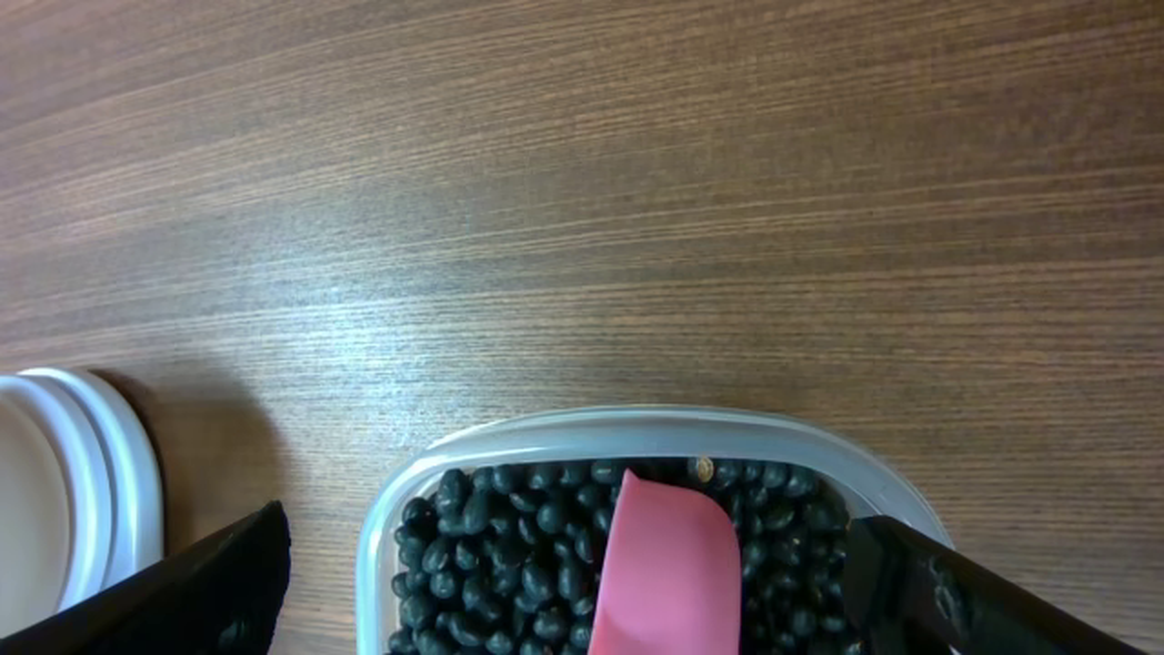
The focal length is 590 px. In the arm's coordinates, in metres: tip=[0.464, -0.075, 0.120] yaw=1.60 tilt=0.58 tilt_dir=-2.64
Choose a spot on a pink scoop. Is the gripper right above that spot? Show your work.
Pink scoop: at (664, 564)
Going straight down, the gripper lands at: (657, 468)
Offset right in the picture ≈ 0.004 m
Offset up in the picture ≈ -0.022 m
Picture right, in the arm's axes = (cos(yaw), sin(yaw)) = (cos(1.60), sin(1.60)) = (-0.029, 1.000)
Picture up, in the arm's axes = (-sin(yaw), cos(yaw)) = (-1.000, -0.029)
Move = offset right * picture right + offset up * picture up = 0.004 * (-0.029, 1.000) + (-0.022) * (-1.000, -0.029) = (0.022, 0.005) m
Target = tip + move = (0.464, -0.075) + (0.022, 0.005) = (0.486, -0.070) m
Distance to move = sqrt(0.022^2 + 0.005^2) = 0.023 m
Lined up (within 0.02 m)? 0.023 >= 0.02, so no
